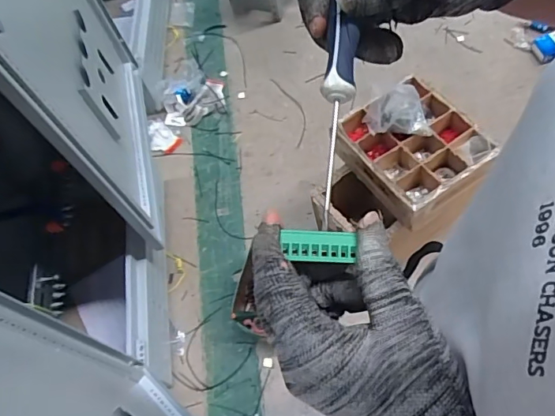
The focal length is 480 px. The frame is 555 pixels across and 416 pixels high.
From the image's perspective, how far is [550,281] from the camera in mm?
180

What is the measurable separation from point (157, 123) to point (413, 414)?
1.688m

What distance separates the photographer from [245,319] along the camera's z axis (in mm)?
1273

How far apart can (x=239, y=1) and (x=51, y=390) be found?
1.584 metres

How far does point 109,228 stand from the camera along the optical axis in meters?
1.517

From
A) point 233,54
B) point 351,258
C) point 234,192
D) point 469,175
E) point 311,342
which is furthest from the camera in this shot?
point 233,54

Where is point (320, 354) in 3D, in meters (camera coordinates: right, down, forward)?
(0.020, 0.067, 0.214)

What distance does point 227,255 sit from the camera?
4.915 feet

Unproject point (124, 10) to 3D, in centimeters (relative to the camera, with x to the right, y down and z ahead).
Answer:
(-61.6, -79.7, 209.8)

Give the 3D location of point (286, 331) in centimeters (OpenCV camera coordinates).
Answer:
(0.5, 5.8, 22.2)

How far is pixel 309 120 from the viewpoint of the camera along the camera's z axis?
167.9 cm

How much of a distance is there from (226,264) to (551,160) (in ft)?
4.343

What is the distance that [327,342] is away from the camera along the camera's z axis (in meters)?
0.217

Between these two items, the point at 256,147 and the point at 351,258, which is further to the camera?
the point at 256,147

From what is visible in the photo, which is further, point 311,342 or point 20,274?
point 20,274

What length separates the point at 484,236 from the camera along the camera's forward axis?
0.879 feet

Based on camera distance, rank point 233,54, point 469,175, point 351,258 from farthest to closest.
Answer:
point 233,54, point 469,175, point 351,258

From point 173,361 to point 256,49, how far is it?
1.174m

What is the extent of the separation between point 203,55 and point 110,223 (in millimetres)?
793

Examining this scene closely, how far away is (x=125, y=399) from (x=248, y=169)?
0.865 meters

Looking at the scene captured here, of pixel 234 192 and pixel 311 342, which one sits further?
pixel 234 192

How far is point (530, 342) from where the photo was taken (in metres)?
0.175

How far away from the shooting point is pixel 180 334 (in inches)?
54.68
